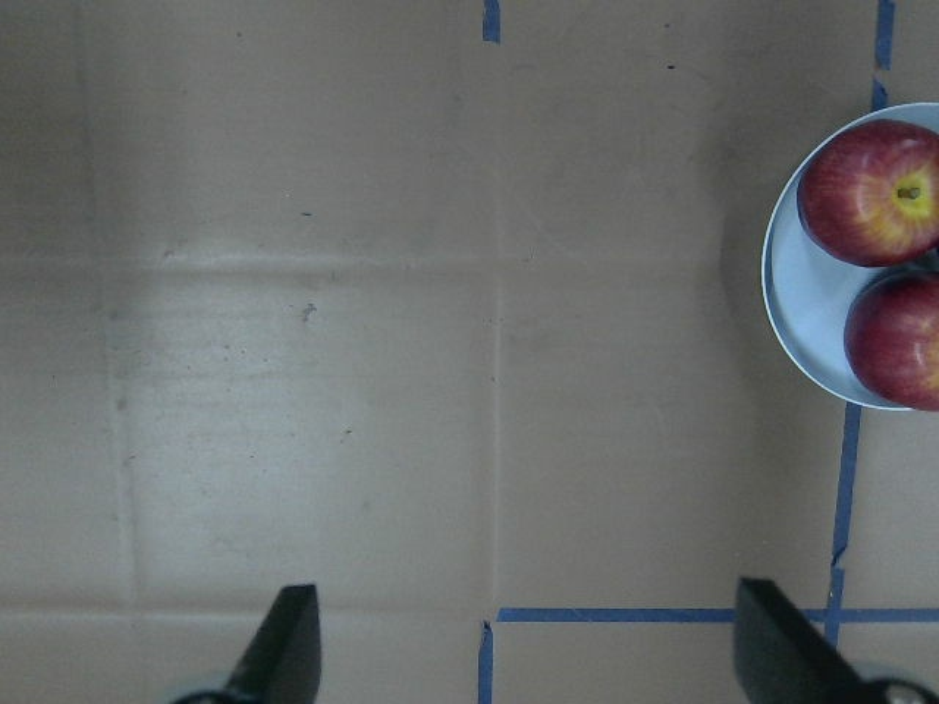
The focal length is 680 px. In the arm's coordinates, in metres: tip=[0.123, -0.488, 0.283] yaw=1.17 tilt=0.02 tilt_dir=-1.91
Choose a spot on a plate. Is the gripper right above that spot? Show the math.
Plate: at (810, 286)
Spot straight below the gripper: (501, 401)
Offset right in the picture ≈ 0.190 m
Offset up in the picture ≈ 0.071 m
Picture right, in the arm's axes = (cos(yaw), sin(yaw)) = (cos(1.17), sin(1.17)) = (0.390, 0.921)
Picture up, in the arm's axes = (-sin(yaw), cos(yaw)) = (-0.921, 0.390)
Move = offset right × picture right + offset up × picture up = 0.190 × (0.390, 0.921) + 0.071 × (-0.921, 0.390) = (0.009, 0.203) m
Target = tip + move = (0.123, -0.488) + (0.009, 0.203) = (0.132, -0.285) m
Distance to move = √(0.009² + 0.203²) = 0.203 m
Lined up (within 0.02 m)? 0.203 ≥ 0.02, so no
